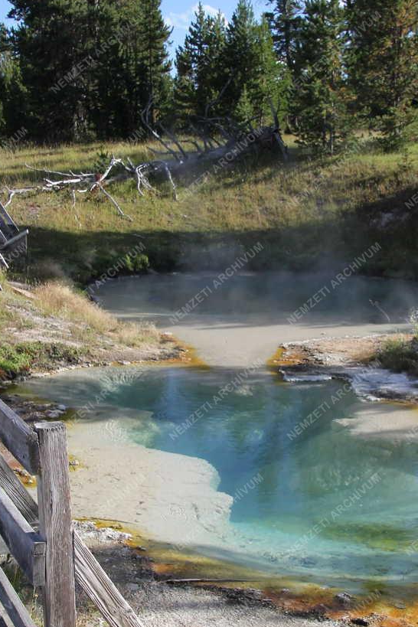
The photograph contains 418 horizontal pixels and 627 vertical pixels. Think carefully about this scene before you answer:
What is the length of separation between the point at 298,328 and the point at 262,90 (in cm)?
1747

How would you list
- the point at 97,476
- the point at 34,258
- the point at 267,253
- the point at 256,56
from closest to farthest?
the point at 97,476 < the point at 34,258 < the point at 267,253 < the point at 256,56

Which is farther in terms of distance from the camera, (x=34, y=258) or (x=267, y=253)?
(x=267, y=253)

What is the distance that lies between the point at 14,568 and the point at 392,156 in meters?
27.3

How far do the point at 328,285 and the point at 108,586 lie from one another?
22.1m

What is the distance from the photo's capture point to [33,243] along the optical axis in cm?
2513

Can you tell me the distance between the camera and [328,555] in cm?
869

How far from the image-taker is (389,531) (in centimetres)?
937

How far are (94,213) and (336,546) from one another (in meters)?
20.9

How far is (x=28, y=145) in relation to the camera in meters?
39.9

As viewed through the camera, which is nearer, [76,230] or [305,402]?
[305,402]

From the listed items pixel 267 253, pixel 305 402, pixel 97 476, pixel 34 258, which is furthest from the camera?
pixel 267 253

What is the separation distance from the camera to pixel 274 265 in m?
27.9

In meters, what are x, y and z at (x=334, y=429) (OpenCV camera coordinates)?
(1.87, 1.72, 12.78)

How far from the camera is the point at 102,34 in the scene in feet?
125

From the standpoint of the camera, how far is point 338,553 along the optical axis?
28.7ft

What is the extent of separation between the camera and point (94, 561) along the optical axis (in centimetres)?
439

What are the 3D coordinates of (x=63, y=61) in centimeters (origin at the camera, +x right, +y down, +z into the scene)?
(-641, -1110, 3854)

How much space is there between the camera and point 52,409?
1228cm

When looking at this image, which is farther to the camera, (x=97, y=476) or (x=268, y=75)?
(x=268, y=75)

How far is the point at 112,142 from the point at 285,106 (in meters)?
8.22

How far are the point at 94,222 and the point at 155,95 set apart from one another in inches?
534

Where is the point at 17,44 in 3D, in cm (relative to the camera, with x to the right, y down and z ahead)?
(-848, -1190, 3873)
